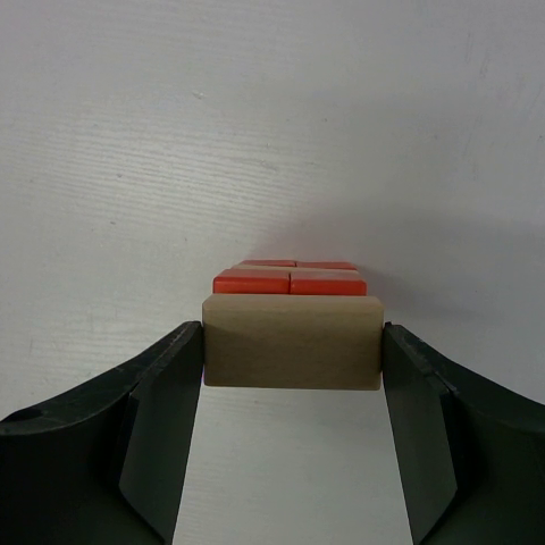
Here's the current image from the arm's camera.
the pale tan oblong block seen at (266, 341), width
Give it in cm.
roughly 3.0cm
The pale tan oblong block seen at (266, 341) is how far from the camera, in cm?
The pale tan oblong block seen at (266, 341) sits about 14.3cm away.
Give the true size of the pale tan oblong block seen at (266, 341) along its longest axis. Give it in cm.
It measures roughly 5.6cm.
